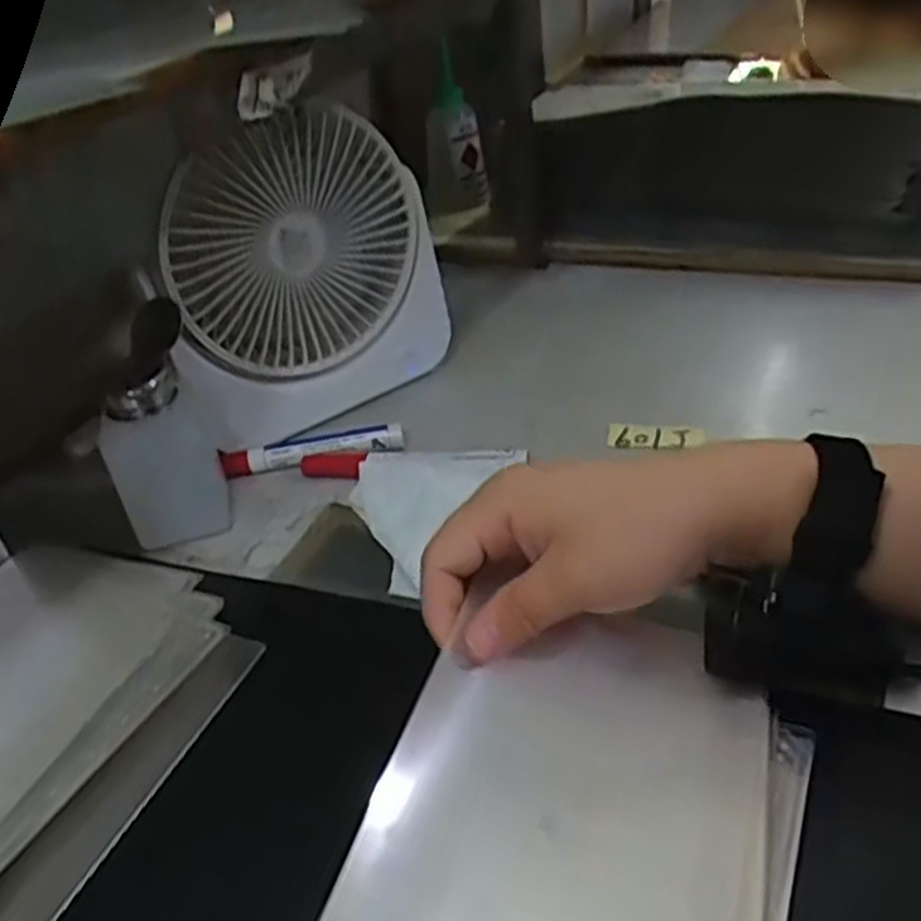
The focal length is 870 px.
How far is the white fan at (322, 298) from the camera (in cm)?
54.2
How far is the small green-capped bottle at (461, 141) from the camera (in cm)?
84.6
